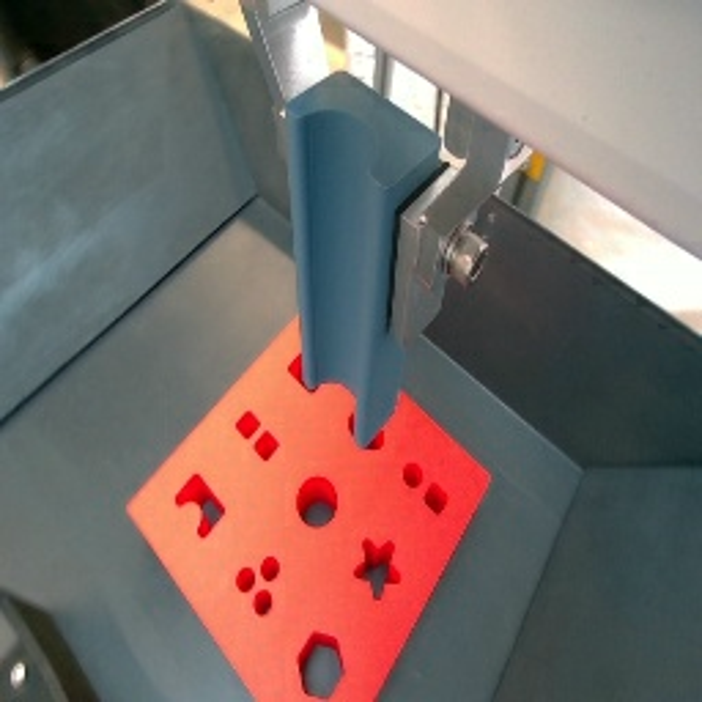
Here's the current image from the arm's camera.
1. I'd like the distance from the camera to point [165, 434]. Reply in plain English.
In this image, the depth of point [165, 434] is roughly 45.1 cm.
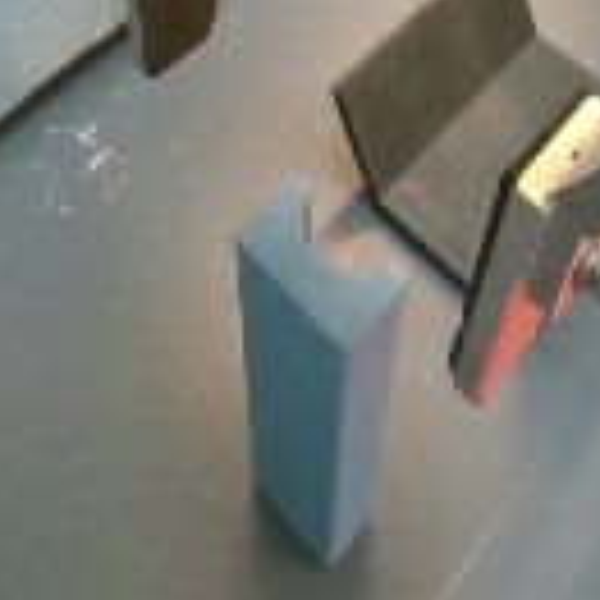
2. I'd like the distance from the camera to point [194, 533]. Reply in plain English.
In this image, the depth of point [194, 533] is roughly 24.7 cm.
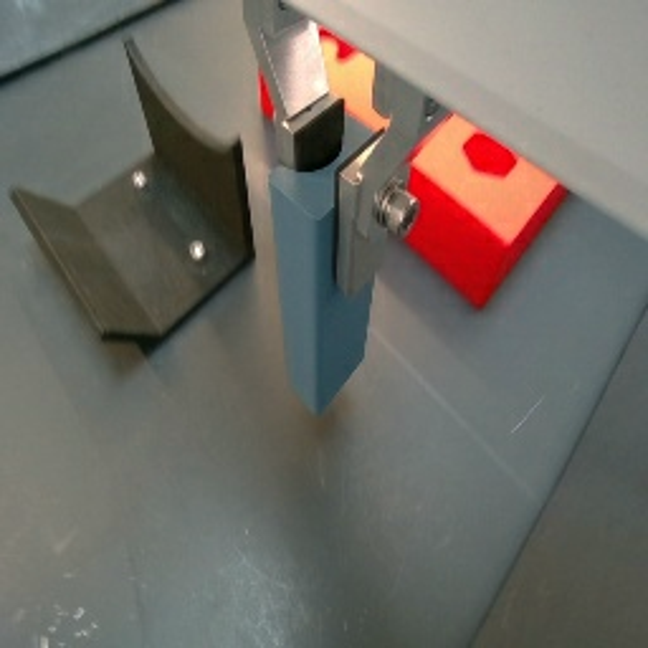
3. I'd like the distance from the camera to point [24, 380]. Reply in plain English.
In this image, the depth of point [24, 380] is roughly 23.7 cm.
